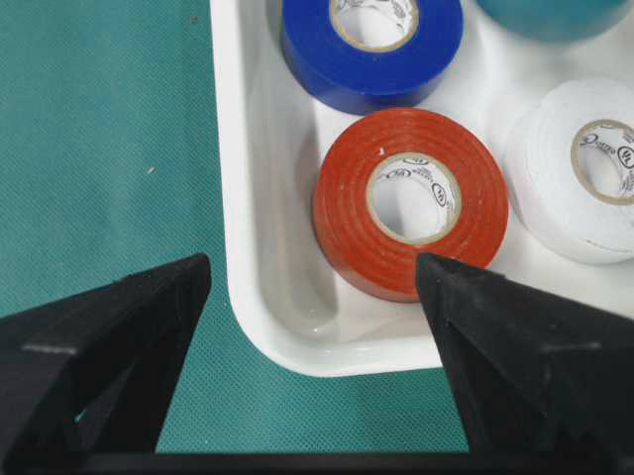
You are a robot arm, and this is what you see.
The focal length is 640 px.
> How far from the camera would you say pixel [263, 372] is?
~23.6 centimetres
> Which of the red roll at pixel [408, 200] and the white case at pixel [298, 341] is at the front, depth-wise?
The white case
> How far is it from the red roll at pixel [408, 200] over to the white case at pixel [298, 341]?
~9.1 centimetres
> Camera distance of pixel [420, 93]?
~26.0 centimetres
